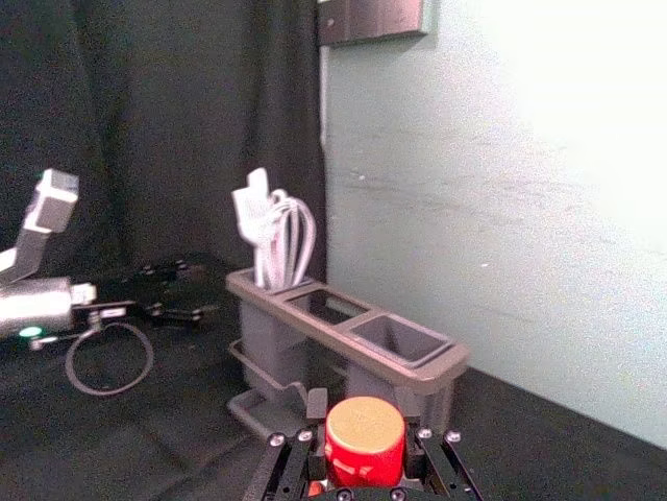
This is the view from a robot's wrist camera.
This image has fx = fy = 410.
closer to viewer point (298,95) vs point (157,476): point (157,476)
point (51,199) distance to camera: 34.6 centimeters
point (184,269) observed depth: 51.4 centimeters
